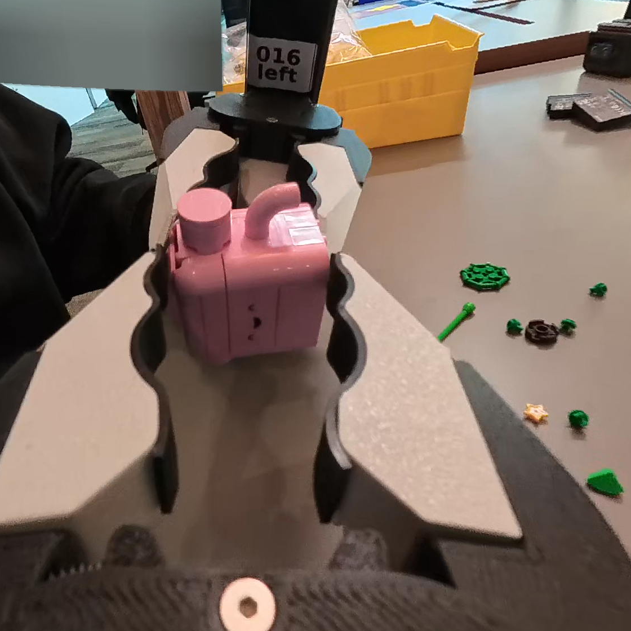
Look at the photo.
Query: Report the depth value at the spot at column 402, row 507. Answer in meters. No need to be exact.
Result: 0.07 m.
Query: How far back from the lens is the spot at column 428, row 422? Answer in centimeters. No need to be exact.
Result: 8 cm.
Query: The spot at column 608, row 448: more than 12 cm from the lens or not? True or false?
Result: True.
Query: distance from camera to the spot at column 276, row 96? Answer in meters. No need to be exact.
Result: 0.26 m.
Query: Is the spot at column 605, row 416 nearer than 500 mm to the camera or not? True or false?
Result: True.
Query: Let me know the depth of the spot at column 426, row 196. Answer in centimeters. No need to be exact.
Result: 43 cm.
